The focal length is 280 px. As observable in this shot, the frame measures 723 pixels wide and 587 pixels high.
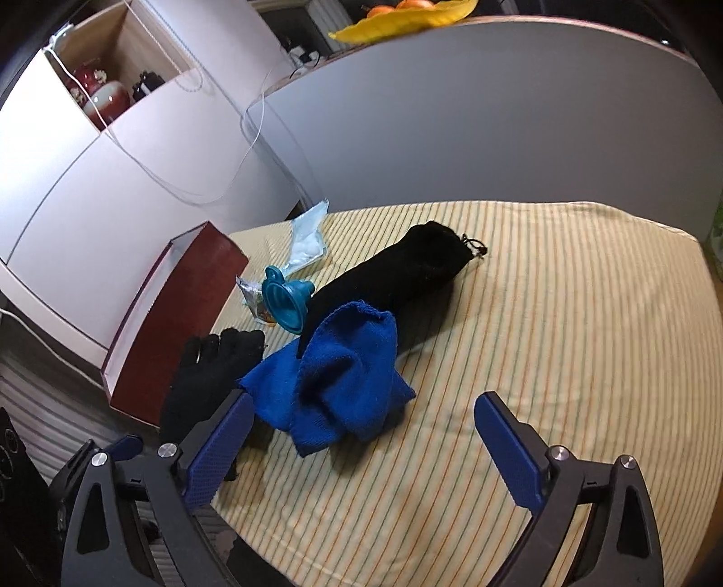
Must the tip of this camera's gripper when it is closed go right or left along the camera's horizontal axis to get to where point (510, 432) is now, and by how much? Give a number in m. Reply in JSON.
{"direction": "right", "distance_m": 0.049}

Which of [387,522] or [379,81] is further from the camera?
[379,81]

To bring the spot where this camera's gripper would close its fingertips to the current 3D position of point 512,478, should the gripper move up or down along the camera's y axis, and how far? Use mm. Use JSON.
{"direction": "down", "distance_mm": 19}

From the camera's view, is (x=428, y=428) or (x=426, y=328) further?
(x=426, y=328)

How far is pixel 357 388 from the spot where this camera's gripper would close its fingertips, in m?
0.046

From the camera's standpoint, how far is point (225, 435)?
0.269 ft

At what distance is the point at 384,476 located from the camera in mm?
175

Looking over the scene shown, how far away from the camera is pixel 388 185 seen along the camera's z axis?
2.010 feet

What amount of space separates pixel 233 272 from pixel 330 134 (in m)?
0.382

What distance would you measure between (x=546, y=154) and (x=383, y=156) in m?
0.343

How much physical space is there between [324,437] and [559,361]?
0.564ft

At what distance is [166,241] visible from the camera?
18.00 inches

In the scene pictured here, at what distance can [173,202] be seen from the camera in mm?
450

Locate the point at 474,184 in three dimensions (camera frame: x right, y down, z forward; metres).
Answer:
(0.232, -0.273, 0.513)

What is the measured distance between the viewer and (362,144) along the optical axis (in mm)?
532

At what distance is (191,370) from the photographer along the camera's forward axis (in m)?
0.253

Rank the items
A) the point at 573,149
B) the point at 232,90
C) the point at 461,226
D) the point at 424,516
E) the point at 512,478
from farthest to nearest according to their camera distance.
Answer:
the point at 232,90 > the point at 573,149 > the point at 461,226 > the point at 424,516 > the point at 512,478

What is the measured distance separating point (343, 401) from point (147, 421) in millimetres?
325

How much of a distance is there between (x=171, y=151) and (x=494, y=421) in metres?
0.675

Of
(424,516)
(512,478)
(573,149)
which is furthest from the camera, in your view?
(573,149)

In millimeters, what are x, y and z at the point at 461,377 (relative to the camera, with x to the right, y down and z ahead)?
(71, 46, 192)

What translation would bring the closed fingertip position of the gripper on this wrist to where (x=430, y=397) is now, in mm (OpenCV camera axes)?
(47, 24, 64)

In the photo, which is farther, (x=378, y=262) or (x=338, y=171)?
(x=338, y=171)

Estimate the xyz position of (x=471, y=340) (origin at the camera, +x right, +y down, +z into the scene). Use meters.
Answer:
(0.082, 0.020, 0.202)

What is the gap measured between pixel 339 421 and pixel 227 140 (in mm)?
671

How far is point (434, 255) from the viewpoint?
0.206 m

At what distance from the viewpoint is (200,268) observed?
13.95 inches
